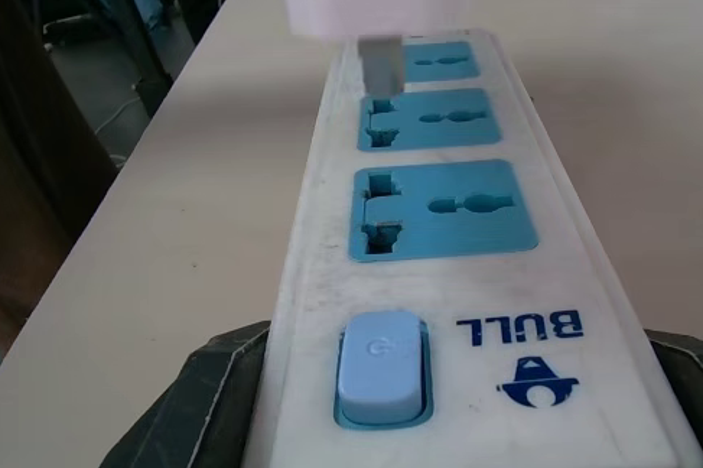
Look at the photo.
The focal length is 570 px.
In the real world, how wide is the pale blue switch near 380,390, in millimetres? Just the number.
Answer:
10
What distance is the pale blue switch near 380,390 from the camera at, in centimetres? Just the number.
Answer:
6.9
